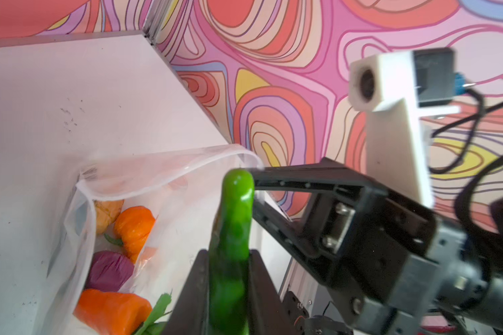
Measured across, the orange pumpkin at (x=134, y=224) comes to 5.3 centimeters.
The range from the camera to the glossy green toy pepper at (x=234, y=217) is 7.9 centimeters.
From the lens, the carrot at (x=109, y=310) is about 21.3 centimeters away.
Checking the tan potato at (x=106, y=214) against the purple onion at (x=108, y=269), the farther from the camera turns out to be the tan potato.
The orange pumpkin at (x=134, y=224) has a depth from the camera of 32.8 centimeters.
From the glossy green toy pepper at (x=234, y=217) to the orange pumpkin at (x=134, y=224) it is 29.9 centimeters.
